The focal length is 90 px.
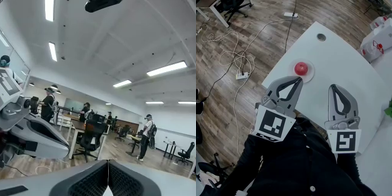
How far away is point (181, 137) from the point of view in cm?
354.3

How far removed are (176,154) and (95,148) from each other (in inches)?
199.30

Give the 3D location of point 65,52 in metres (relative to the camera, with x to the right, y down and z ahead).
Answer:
(-1.700, -2.371, 4.496)

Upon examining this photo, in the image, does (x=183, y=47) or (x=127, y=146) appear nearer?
(x=183, y=47)

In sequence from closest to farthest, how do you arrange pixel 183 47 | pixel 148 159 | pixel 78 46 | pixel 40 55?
pixel 183 47 < pixel 148 159 < pixel 78 46 < pixel 40 55

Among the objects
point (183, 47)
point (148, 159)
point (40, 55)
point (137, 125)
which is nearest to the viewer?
point (183, 47)

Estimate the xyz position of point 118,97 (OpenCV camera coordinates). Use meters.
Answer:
(1.301, -0.075, 5.639)

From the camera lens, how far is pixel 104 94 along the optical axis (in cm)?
544.3

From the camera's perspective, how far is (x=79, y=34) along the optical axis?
3279mm

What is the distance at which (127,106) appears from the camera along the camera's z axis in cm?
570.9

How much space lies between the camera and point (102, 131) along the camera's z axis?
205.2 cm

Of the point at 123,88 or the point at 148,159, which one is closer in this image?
the point at 148,159

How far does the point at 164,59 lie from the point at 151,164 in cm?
387.0

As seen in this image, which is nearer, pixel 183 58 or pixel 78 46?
pixel 183 58

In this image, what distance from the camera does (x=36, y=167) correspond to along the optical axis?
1.187 meters

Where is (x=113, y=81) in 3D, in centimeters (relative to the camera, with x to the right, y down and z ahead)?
(98.1, -105.5, 566.7)

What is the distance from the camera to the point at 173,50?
2.173m

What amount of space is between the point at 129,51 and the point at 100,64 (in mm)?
1757

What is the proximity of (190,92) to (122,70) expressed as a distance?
373.2 cm

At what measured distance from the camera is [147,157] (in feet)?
9.768

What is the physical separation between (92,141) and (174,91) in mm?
4844

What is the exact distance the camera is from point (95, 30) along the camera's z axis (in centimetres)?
290.8

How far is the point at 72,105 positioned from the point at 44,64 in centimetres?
349.2
